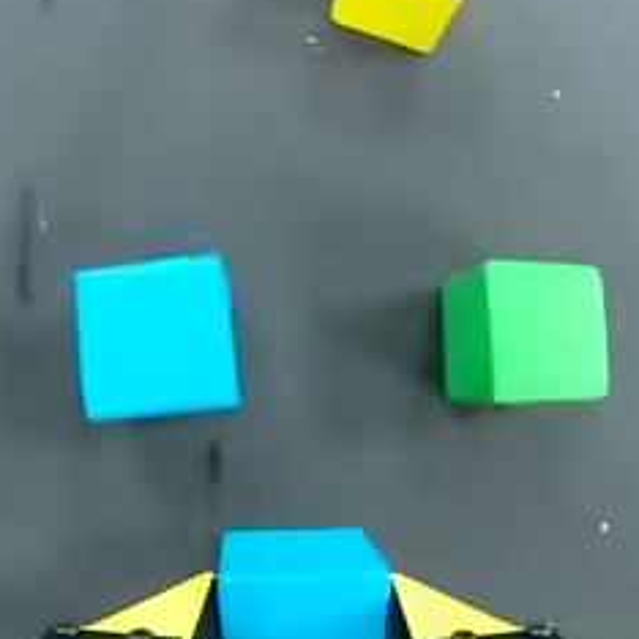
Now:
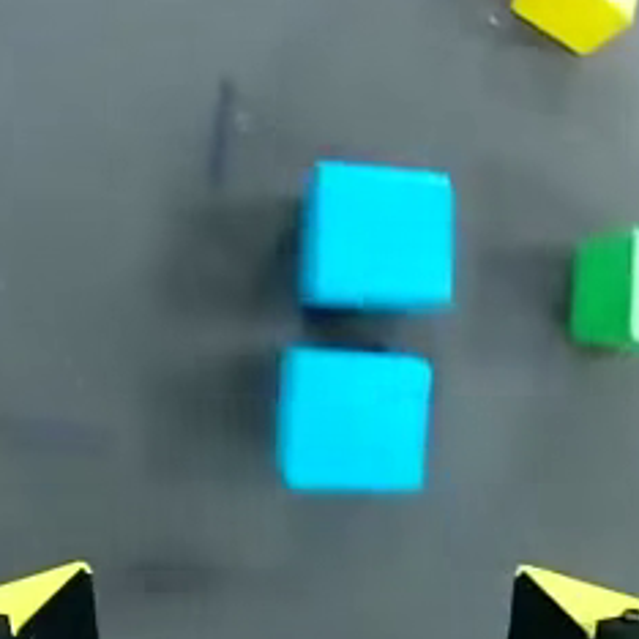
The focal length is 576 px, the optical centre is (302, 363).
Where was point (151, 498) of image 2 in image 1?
[21, 611]
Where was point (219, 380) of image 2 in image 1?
[58, 496]
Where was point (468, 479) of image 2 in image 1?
hidden
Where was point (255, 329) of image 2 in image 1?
[84, 440]
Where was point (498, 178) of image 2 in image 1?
[332, 225]
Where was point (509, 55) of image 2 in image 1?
[339, 73]
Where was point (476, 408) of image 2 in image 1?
[338, 492]
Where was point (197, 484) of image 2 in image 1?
[59, 597]
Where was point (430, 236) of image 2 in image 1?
[204, 328]
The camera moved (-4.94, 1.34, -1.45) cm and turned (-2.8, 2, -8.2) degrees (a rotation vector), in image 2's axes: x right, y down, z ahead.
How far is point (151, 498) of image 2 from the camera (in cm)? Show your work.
Same point in image 1: (21, 611)
Lens distortion: too large to triangulate
Estimated depth ≈ 14.8 cm
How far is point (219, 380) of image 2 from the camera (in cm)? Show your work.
Same point in image 1: (58, 496)
Lens distortion: too large to triangulate
Estimated depth ≈ 14.9 cm
